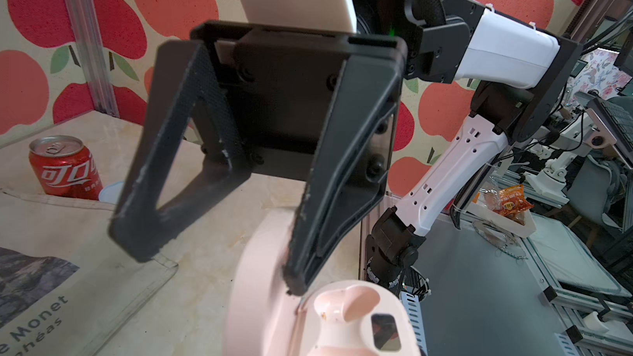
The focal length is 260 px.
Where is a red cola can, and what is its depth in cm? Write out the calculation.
Position in the image: (60, 159)
Edges: (63, 196), (68, 136)
Apparent span = sqrt((68 - 63)**2 + (196 - 136)**2) = 60 px
Real span ~ 8.6 cm
Depth = focal length * real span / apparent span = 260 * 8.6 / 60 = 37.3 cm
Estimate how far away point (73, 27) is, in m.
0.593
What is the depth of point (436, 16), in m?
0.165
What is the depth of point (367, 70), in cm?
9.1
